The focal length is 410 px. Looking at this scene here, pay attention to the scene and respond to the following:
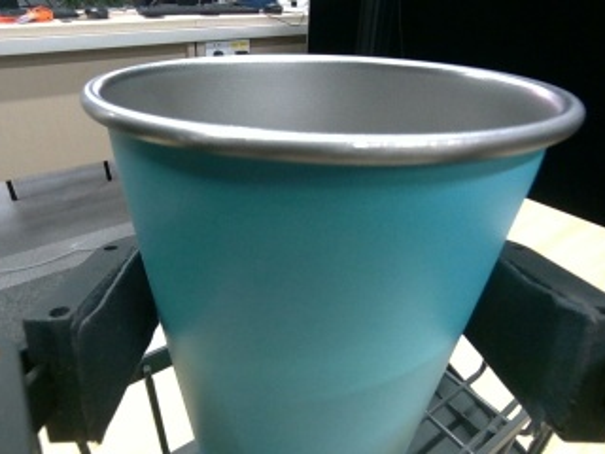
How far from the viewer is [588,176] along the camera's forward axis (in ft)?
2.935

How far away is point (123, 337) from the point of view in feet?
0.261

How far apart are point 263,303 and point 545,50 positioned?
3.513 ft

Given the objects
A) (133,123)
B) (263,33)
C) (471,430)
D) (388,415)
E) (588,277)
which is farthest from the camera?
(263,33)

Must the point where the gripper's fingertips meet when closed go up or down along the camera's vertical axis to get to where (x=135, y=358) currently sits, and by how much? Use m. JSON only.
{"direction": "down", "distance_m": 0.020}

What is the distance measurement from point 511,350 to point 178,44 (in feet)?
4.853

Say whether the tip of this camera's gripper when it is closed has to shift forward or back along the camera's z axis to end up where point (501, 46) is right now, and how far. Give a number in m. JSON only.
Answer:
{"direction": "forward", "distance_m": 0.871}

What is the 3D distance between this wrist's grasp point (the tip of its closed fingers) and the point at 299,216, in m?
0.065

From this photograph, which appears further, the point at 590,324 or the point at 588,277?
the point at 588,277

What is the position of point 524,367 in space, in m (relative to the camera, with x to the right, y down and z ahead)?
(0.042, 0.027, 0.080)

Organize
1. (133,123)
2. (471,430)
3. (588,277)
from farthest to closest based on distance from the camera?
(588,277) > (471,430) > (133,123)

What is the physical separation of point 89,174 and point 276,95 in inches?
87.90

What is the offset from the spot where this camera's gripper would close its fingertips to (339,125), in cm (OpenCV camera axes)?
(0.9, -3.7, 0.6)

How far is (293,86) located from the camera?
0.384 feet

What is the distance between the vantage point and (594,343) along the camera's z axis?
6.8 cm

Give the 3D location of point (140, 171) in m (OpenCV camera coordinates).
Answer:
(-0.023, -0.008, 0.056)

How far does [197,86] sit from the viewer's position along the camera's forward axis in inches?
3.90

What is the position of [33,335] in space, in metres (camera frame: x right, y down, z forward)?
(-0.043, 0.018, 0.063)

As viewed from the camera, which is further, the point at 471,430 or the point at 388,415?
the point at 471,430

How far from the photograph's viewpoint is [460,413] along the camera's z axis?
0.714 feet

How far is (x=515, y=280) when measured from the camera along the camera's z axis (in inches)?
3.24

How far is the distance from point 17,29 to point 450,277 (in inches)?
57.24

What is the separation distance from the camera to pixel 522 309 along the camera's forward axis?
8.1cm

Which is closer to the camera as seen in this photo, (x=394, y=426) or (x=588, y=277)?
(x=394, y=426)

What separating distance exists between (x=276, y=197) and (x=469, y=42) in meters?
1.177

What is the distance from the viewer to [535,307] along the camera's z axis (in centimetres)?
7.7

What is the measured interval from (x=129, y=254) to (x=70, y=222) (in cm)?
182.3
